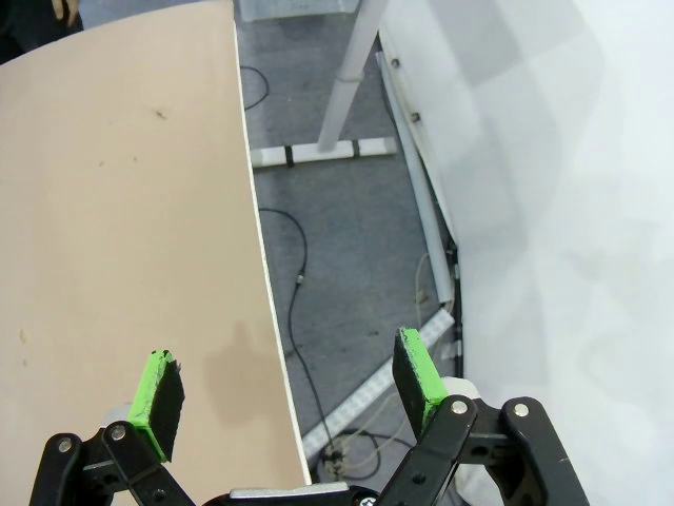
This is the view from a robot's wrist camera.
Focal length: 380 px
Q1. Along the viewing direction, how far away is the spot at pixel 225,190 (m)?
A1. That's 0.305 m.

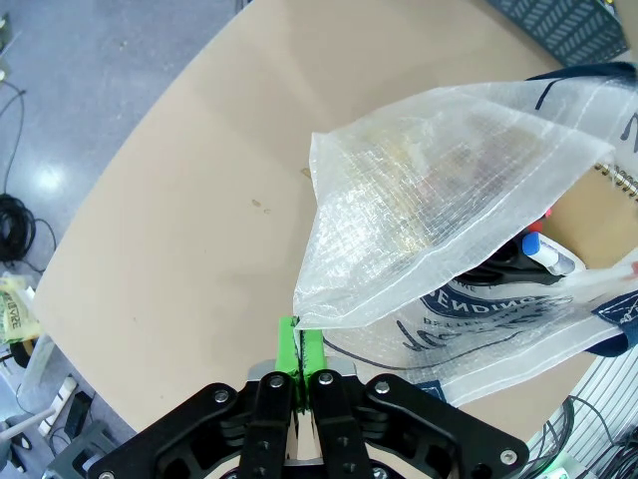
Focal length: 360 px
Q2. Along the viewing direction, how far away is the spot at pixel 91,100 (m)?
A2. That's 1.294 m.

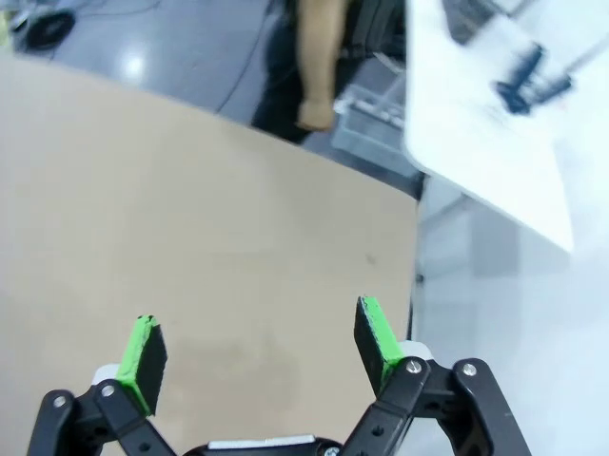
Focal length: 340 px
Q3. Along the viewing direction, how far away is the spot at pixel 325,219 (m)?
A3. That's 0.479 m.

